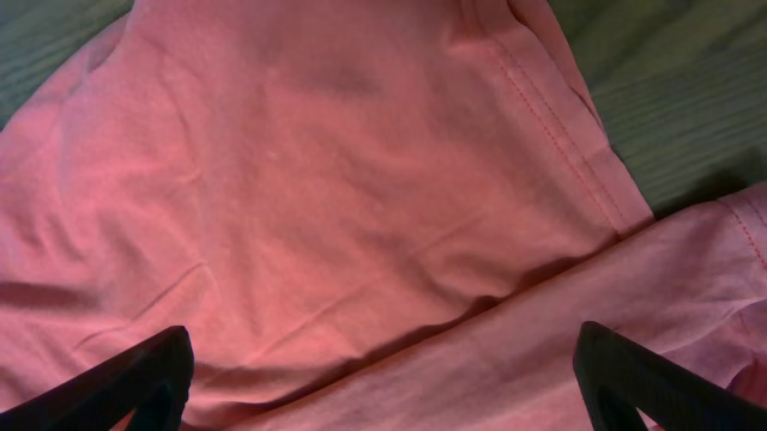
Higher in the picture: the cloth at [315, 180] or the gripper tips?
the cloth at [315, 180]
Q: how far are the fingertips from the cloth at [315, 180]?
11.6 cm
